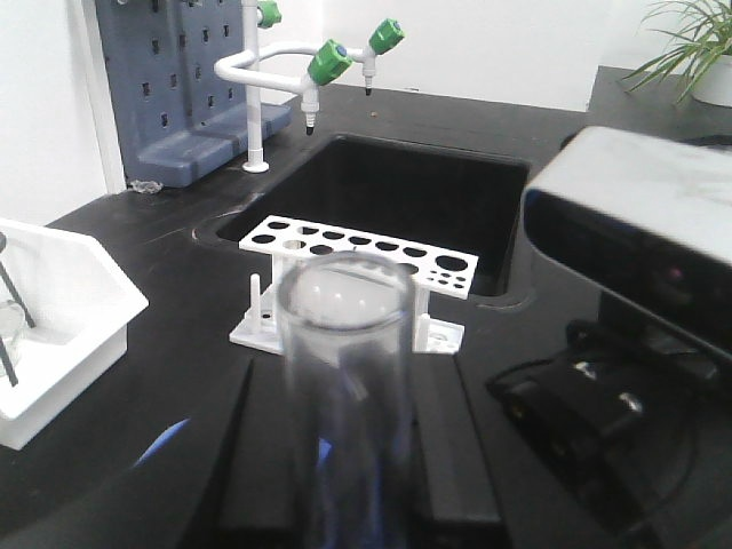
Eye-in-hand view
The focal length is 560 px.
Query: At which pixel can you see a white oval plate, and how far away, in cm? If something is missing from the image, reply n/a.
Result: n/a
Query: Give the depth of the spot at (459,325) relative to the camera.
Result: 59.5 centimetres.
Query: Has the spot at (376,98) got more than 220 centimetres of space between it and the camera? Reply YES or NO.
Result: NO.
